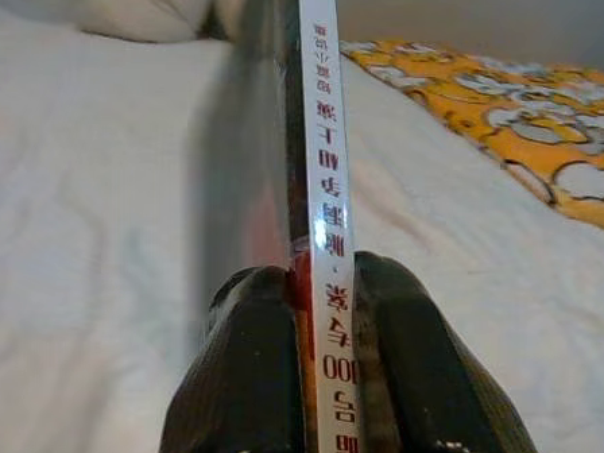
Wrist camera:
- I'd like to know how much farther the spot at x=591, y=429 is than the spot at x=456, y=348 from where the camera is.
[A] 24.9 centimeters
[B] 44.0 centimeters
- [A]
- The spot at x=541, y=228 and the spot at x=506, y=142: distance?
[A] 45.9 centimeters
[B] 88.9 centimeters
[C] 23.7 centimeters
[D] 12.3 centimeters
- [C]
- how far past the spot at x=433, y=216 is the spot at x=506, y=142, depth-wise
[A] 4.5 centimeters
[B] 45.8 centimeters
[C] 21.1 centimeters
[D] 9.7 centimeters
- [C]
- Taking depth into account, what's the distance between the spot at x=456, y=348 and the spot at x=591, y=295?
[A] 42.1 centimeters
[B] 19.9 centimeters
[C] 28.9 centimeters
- [A]
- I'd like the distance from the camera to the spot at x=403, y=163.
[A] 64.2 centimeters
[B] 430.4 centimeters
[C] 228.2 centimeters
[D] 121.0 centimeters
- [A]
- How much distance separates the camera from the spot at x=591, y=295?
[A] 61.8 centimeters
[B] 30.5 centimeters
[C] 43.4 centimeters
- [C]
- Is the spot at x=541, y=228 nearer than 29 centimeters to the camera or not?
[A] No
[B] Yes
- [A]
